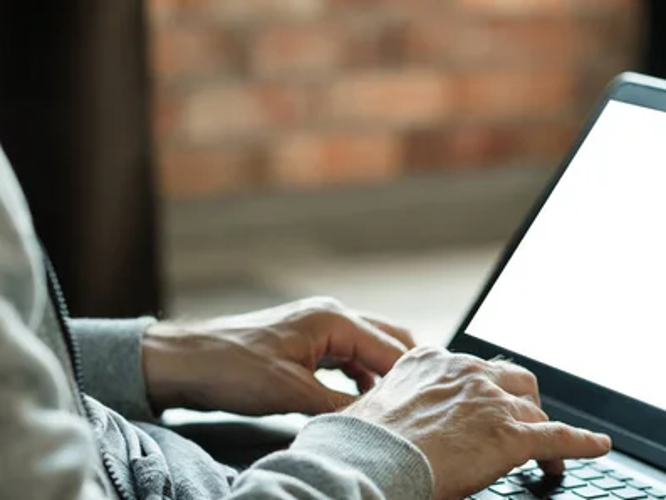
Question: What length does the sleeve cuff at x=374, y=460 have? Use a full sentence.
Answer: Judging from the image, the sleeve cuff at x=374, y=460 is about 0.3 ft long.

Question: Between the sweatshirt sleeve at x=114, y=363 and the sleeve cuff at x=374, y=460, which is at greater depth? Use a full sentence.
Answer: From the camera's viewpoint, the farther of the sweatshirt sleeve at x=114, y=363 and the sleeve cuff at x=374, y=460 is the sweatshirt sleeve.

